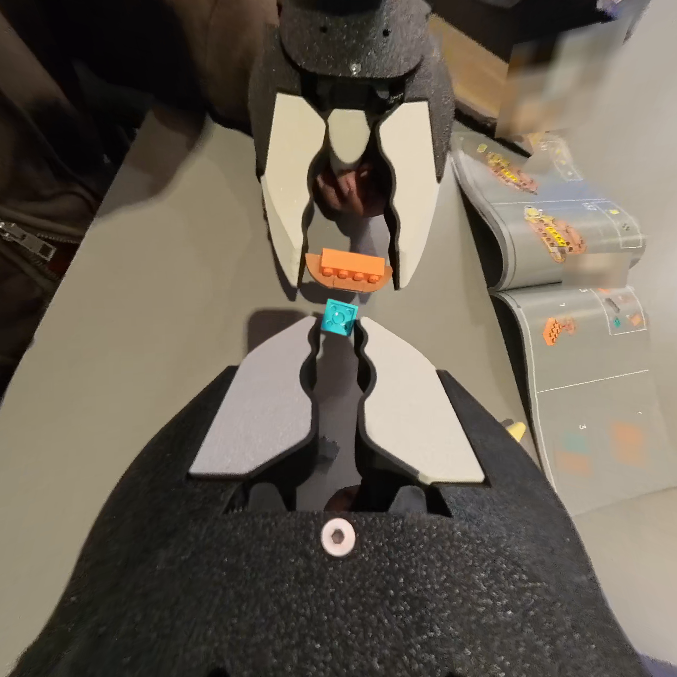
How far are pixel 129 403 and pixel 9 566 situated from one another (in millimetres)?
107

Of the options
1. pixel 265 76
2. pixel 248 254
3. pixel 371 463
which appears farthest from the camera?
pixel 248 254

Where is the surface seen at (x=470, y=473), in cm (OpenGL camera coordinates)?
(3.0, -3.1, -6.5)

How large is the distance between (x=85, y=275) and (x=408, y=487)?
0.853 feet

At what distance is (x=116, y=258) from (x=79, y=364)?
0.080 m

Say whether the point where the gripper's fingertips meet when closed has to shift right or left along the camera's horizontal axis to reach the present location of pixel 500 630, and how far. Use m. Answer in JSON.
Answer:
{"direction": "right", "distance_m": 0.024}

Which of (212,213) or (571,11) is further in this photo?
(571,11)

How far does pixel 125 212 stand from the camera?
22.2cm

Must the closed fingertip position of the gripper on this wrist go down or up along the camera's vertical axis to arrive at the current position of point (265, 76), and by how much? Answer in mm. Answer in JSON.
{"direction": "up", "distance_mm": 120}

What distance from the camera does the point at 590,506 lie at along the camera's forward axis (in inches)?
8.76

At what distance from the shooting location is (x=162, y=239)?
8.74 inches

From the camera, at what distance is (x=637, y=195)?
303 millimetres

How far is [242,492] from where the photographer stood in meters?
0.063

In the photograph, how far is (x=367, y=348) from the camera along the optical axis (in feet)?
0.344

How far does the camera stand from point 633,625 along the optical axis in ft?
0.686

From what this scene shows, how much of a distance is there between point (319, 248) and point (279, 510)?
0.701 feet

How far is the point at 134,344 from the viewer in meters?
0.203

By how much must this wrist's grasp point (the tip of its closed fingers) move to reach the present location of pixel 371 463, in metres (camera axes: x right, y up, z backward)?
(0.009, -0.040, 0.072)

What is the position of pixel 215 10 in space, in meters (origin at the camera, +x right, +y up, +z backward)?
(-0.083, 0.222, -0.192)

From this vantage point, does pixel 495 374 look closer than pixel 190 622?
No

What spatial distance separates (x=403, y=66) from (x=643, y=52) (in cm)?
47.4

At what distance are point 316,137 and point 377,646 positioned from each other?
17.5 cm

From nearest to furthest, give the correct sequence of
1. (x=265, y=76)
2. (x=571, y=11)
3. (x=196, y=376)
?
(x=265, y=76) < (x=196, y=376) < (x=571, y=11)

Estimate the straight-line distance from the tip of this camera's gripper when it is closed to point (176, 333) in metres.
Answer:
0.135

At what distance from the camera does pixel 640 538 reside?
224mm

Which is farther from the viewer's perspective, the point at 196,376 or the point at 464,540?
the point at 196,376

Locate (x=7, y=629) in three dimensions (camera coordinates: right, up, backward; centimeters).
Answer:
(-18.8, -16.6, -16.1)
